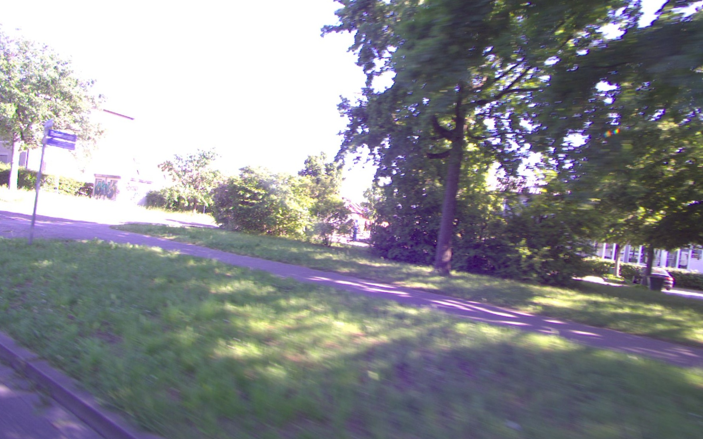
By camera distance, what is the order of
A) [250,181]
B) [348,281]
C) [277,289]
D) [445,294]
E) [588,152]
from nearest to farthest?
[588,152] < [277,289] < [445,294] < [348,281] < [250,181]

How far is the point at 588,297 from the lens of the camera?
1144 cm

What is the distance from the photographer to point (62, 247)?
9133mm

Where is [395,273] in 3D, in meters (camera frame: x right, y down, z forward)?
(1.30, 1.53, 11.39)

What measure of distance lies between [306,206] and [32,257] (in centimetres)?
1445

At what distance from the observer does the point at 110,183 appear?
3799 cm

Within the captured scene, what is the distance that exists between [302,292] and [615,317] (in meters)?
6.64

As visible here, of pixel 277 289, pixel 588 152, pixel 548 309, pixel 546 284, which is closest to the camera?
pixel 588 152

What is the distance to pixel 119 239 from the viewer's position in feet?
43.4

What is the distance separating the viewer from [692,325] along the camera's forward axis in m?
8.24

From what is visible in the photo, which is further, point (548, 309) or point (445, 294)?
point (445, 294)

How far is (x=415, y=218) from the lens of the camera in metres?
16.0

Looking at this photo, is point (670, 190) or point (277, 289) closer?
point (277, 289)

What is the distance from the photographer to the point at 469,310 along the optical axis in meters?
7.93

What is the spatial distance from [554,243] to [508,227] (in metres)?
1.74

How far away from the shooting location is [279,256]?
41.0ft

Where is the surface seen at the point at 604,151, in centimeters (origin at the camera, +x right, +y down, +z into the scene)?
(315, -82, 484)

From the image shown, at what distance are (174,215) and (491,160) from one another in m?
30.0

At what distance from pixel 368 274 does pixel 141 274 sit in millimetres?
5766

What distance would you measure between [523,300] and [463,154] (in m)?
4.61

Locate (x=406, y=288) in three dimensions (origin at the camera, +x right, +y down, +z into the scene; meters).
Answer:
(1.37, 1.65, 9.73)

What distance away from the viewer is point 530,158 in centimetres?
1038

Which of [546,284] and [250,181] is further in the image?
[250,181]
